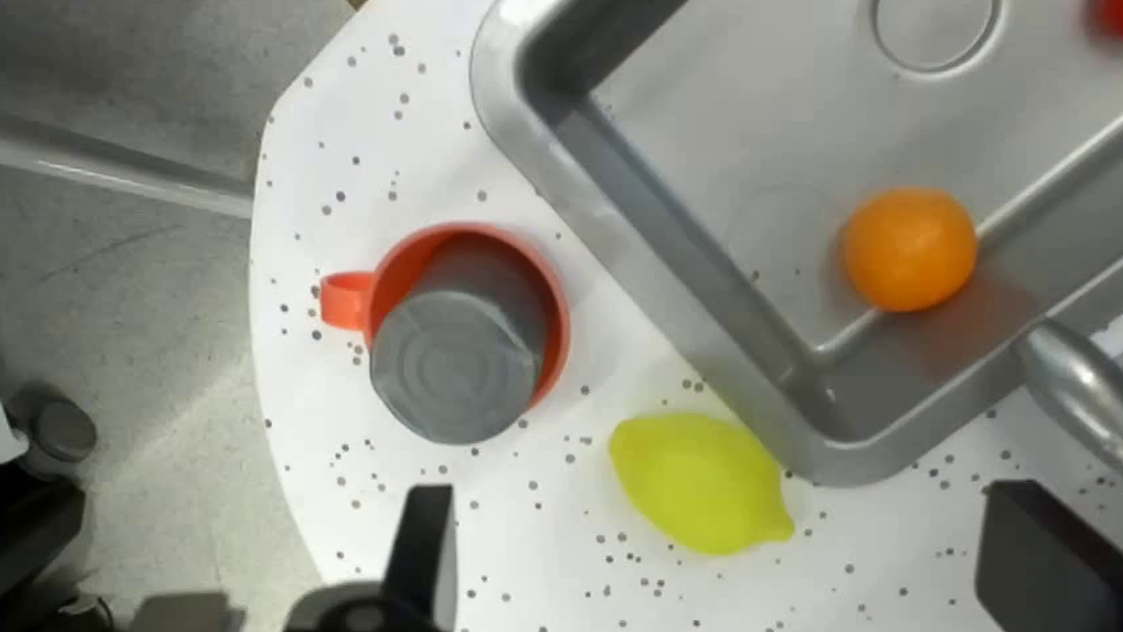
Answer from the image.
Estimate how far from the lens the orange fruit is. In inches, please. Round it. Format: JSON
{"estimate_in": 12}
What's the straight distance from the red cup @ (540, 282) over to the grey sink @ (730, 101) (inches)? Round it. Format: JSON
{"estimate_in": 4}
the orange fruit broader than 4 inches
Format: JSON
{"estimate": false}
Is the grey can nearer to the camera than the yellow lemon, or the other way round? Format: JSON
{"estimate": "grey can"}
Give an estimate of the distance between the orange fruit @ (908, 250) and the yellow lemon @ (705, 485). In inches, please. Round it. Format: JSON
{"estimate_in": 4}
